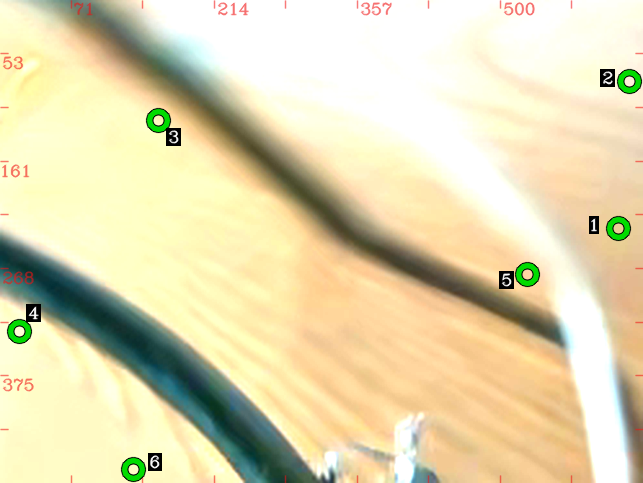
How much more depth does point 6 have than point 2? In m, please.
Roughly 0.082 m
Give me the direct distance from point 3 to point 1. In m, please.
Roughly 0.393 m
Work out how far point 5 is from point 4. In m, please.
Roughly 0.393 m
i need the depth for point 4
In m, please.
Roughly 0.582 m
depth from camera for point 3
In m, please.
Roughly 0.612 m
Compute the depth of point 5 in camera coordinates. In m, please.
Roughly 0.317 m
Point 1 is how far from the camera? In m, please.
Roughly 0.301 m
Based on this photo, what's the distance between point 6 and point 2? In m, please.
Roughly 0.291 m
